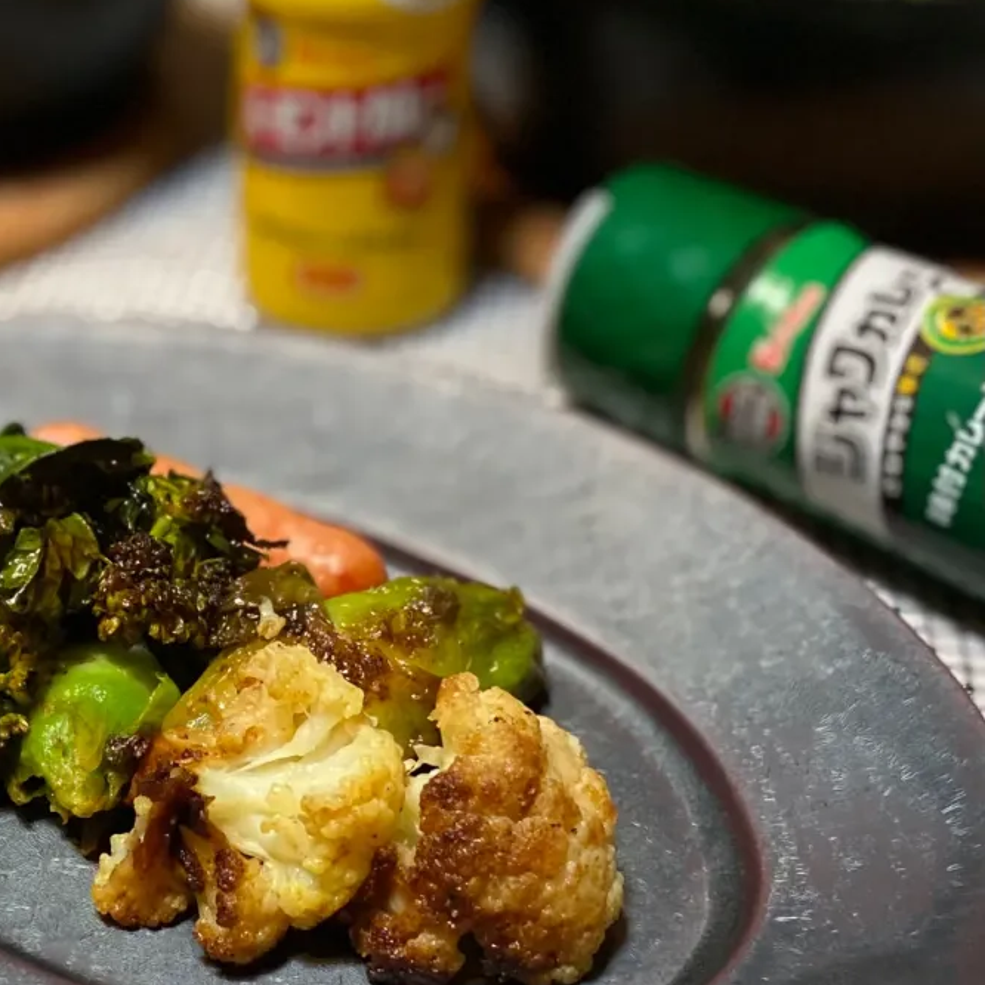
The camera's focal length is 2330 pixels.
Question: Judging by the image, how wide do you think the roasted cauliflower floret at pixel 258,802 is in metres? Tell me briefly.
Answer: Measured across, the roasted cauliflower floret at pixel 258,802 comes to 0.048 m.

